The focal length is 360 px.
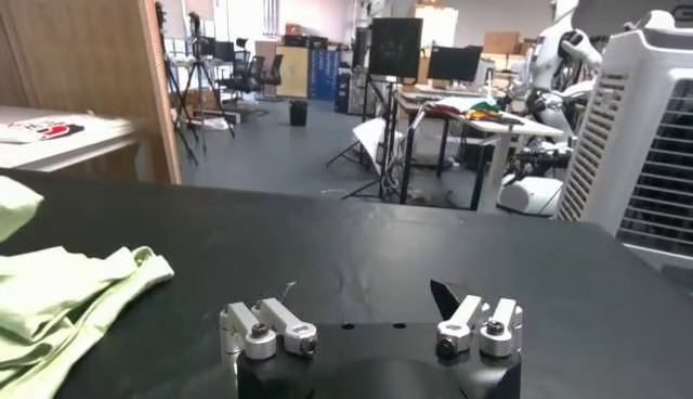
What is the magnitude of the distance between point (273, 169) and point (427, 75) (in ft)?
6.208

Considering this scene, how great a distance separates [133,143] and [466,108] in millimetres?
1395

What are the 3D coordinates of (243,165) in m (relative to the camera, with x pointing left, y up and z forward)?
(1.008, 0.384, 3.389)

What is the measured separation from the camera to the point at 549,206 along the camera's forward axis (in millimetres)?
2479

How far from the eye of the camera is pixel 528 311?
0.389 metres

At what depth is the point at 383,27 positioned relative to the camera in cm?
207.0

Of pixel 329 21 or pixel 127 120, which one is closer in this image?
pixel 127 120

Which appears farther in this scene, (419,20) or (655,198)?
(419,20)

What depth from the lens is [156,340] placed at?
32.0cm

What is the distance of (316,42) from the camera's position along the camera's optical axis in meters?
6.806

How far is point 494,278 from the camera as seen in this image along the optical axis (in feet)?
1.455

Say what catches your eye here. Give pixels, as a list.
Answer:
- shirt [59, 298]

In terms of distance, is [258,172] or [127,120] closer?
[127,120]

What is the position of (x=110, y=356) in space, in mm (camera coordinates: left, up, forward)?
(204, -128, 302)

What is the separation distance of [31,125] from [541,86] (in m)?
2.694

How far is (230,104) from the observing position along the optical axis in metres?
5.858

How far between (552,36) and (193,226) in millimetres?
2627

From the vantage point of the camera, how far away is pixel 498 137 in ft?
4.894
